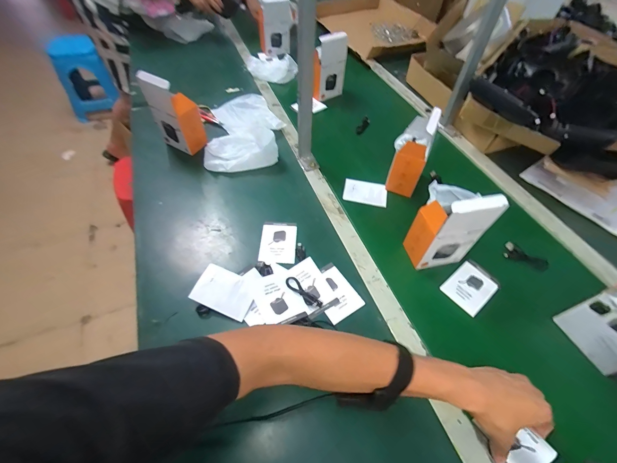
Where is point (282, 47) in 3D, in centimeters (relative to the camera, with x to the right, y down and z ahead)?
(-9.3, -66.5, 103.0)

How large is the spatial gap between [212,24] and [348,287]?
3.822ft

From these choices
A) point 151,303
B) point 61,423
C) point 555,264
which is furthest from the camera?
point 555,264

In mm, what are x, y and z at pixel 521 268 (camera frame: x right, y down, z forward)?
(421, 73, 565)

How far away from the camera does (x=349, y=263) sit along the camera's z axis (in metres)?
0.554

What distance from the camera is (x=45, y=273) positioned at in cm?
136.6

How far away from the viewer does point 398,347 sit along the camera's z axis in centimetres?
35.6

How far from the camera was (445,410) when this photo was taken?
0.416 meters

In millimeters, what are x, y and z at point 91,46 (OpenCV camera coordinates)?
(-1074, -915, 1414)

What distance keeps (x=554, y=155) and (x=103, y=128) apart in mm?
2478

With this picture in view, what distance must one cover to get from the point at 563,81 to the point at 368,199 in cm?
52.6

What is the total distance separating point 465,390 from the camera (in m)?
0.328

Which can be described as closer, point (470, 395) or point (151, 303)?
point (470, 395)

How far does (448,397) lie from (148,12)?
53.55 inches

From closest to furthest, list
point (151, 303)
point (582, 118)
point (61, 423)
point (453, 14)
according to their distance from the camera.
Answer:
1. point (61, 423)
2. point (151, 303)
3. point (582, 118)
4. point (453, 14)

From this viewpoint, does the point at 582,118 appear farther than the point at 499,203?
Yes

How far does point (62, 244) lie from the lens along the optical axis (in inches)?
52.72

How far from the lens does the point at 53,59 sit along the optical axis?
4.765 ft

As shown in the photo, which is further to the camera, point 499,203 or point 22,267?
point 22,267

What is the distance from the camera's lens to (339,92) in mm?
923

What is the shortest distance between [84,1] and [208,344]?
4.296ft

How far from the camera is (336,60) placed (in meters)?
0.840

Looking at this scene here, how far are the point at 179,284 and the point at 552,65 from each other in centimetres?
96.3
